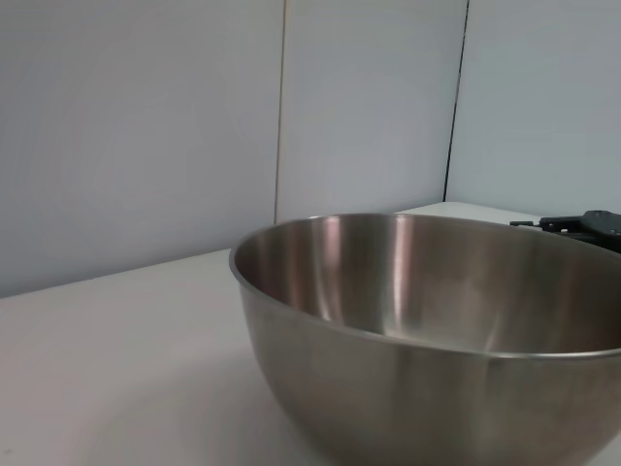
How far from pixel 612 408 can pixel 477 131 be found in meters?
0.754

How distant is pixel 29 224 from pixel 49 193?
30 mm

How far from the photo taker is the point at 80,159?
19.69 inches

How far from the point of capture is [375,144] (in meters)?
0.800

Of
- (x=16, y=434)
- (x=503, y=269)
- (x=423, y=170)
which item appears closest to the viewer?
(x=16, y=434)

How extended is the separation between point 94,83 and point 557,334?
1.307 feet

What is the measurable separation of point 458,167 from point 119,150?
0.592 meters

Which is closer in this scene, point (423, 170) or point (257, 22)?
point (257, 22)

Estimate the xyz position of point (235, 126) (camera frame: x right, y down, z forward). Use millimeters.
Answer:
(-71, -113, 614)

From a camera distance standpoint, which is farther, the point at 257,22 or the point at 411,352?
the point at 257,22

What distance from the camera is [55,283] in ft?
1.675

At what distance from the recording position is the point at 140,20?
20.17 inches

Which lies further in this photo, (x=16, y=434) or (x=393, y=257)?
(x=393, y=257)

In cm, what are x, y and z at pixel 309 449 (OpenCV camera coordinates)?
(0.3, 10.6, 29.4)

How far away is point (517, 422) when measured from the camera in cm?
20.7

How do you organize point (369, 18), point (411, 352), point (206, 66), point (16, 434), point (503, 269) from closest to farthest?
1. point (411, 352)
2. point (16, 434)
3. point (503, 269)
4. point (206, 66)
5. point (369, 18)

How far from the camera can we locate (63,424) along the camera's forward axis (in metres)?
0.307

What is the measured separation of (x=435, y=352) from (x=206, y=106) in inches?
17.36

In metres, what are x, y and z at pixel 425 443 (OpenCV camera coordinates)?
(0.044, 0.076, 0.217)

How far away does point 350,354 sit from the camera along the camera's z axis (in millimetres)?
213

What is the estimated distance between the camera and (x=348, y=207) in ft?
2.583

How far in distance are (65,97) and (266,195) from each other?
0.250m

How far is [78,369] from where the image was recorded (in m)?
0.364
